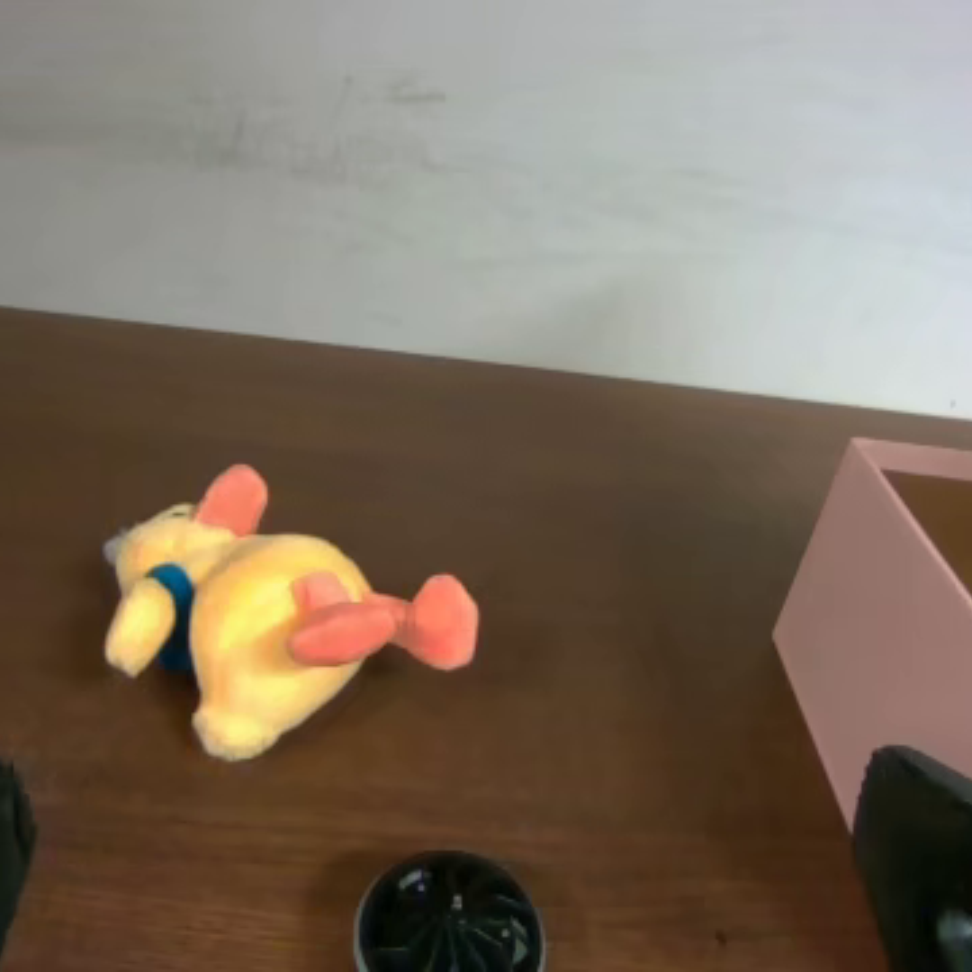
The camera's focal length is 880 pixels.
Cutting a strip off one side of this photo to lose the yellow-orange plush toy but keep the black round disc, which side should I cut, left or right?
Answer:
left
If this shot were displayed unmirrored, unlike a selfie preview, is the yellow-orange plush toy on the left or right of the black round disc?
Answer:
left
With y measured upward from the image's bottom edge, is the y of the black round disc greater than the y of the yellow-orange plush toy?
Answer:
no
If a scanner read this picture from top to bottom, which of the black round disc or the yellow-orange plush toy would get scanned last?
Answer:
the black round disc
